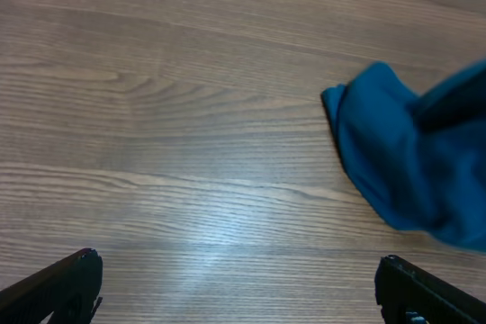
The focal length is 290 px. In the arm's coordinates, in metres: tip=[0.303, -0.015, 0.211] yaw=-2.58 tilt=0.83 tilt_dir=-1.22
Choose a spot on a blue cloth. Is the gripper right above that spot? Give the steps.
Blue cloth: at (433, 148)
Where the gripper would land: (189, 267)
Offset right in the image ≈ 0.259 m
Offset up in the image ≈ 0.130 m
Image right, in the arm's axes = (cos(yaw), sin(yaw)) = (cos(-2.58), sin(-2.58)) = (-0.846, -0.533)
Image up, in the arm's axes = (-sin(yaw), cos(yaw)) = (0.533, -0.846)
Move = offset right * image right + offset up * image up = 0.259 * (-0.846, -0.533) + 0.130 * (0.533, -0.846) = (-0.150, -0.248) m
Goal = tip + move = (0.303, -0.015) + (-0.150, -0.248) = (0.153, -0.263) m
Length of the move = sqrt((-0.150)^2 + (-0.248)^2) = 0.290 m
Lined up (within 0.02 m)? 0.290 >= 0.02, so no
